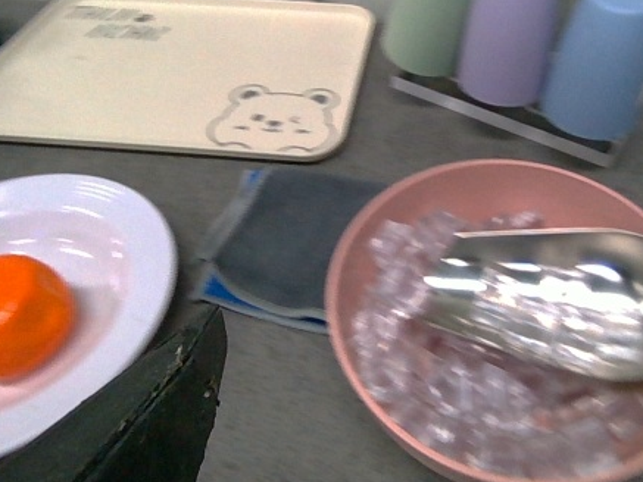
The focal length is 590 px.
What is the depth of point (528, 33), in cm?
45.3
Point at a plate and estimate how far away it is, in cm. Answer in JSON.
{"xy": [102, 234], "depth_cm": 43.4}
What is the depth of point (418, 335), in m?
0.336
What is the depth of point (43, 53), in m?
0.634
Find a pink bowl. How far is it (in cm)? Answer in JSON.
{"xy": [471, 188], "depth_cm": 38.2}
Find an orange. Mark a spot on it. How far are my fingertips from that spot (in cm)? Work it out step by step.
Where the fingertips would meet: pixel (451, 320), depth ≈ 10.0 cm
Orange: pixel (3, 307), depth ≈ 34.3 cm
Ahead = object depth − fingertip depth = 34.3 − 10.0 = 24.3 cm
Right of the fingertips ≈ -24.5 cm
Down from the fingertips ≈ 4.8 cm
Total distance = √(ahead² + right² + down²) = √(24.3² + (-24.5)² + 4.8²) = 34.8 cm
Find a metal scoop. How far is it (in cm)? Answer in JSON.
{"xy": [602, 303], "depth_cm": 31.0}
